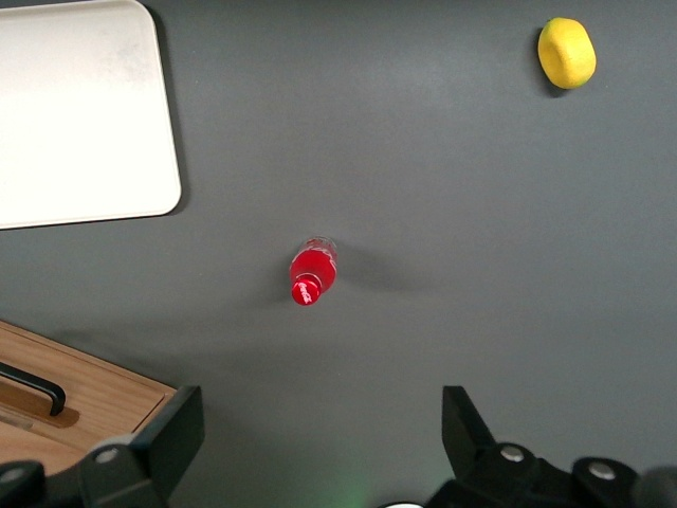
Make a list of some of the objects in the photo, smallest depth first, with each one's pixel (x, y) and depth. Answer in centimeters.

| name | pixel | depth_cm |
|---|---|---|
| red soda bottle | [313, 269] | 42.2 |
| yellow lemon | [566, 53] | 47.0 |
| wooden drawer cabinet | [104, 400] | 53.4 |
| white tray | [86, 133] | 53.8 |

